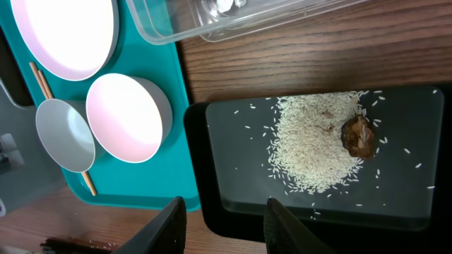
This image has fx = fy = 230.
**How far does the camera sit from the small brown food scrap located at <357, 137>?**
Roughly 0.226 m.

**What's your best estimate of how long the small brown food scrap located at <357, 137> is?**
I make the small brown food scrap located at <357, 137> about 0.042 m.

